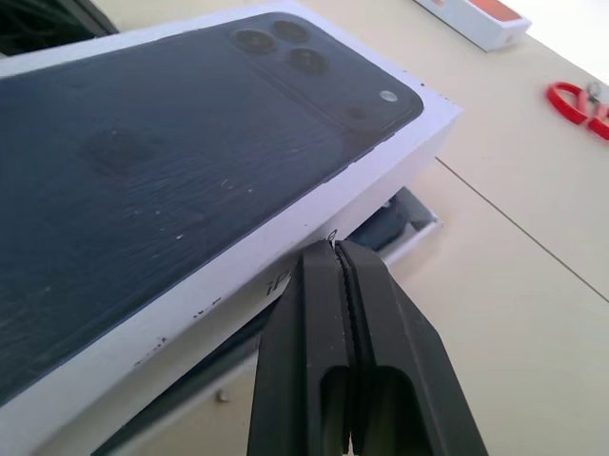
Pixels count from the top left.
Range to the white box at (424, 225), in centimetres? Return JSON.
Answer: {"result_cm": 19}
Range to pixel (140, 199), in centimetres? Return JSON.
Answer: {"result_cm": 9}
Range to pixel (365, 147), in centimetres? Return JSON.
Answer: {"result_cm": 11}
